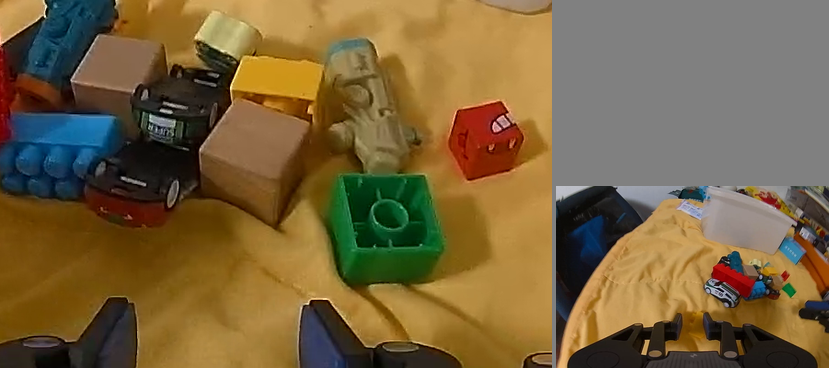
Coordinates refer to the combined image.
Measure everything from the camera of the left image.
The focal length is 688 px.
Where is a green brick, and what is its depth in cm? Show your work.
Pixel: (380, 226)
Endpoints: (383, 175), (387, 283)
Span in the image = √((387 − 383)² + (283 − 175)²) = 108 px
Actual span ≈ 3.6 cm
Depth = focal length × actual span ÷ span in the image = 688 × 3.6 ÷ 108 = 22.9 cm
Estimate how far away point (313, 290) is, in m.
0.215
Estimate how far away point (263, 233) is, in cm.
23.2
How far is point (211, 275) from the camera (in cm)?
22.5
